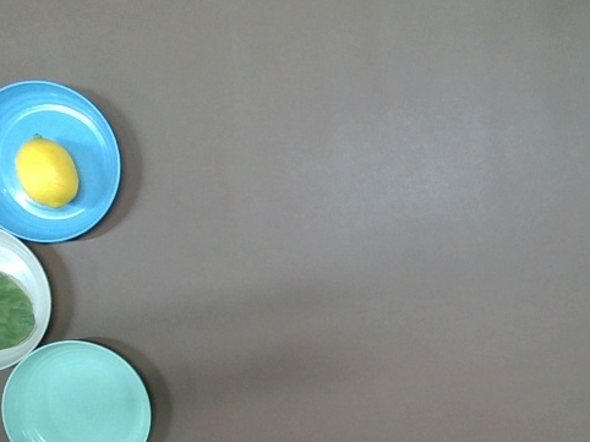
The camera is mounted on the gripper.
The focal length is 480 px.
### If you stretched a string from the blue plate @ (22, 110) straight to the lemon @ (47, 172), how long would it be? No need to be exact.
Looks like 11 centimeters.

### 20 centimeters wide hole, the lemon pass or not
Yes

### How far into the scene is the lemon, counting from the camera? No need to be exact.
Estimated at 56 centimeters.

